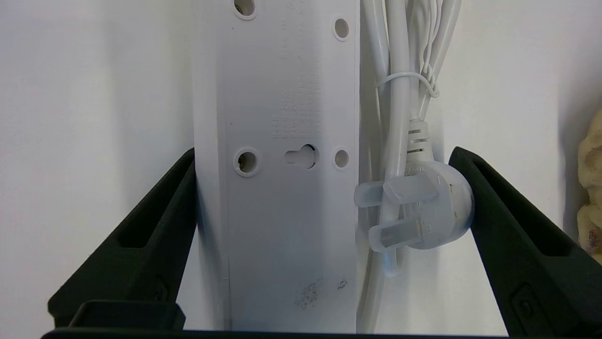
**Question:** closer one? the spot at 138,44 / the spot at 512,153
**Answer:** The spot at 138,44

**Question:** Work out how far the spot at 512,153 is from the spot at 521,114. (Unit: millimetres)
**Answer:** 20 millimeters

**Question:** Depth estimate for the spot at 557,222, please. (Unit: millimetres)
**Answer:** 157 millimeters

